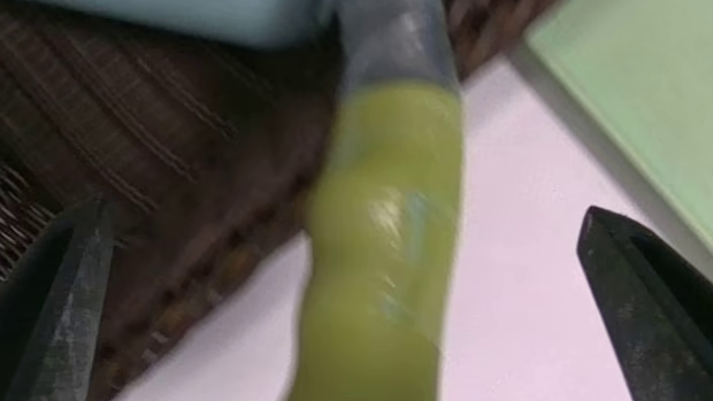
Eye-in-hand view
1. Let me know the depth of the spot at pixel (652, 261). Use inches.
About 4 in.
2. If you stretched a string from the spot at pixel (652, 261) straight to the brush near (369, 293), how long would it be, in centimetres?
About 4 cm.
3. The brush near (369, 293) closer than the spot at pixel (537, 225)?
Yes.
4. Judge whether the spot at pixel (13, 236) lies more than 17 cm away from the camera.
Yes.
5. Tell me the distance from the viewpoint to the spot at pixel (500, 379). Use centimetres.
About 27 cm.
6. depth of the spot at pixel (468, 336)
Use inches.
About 11 in.
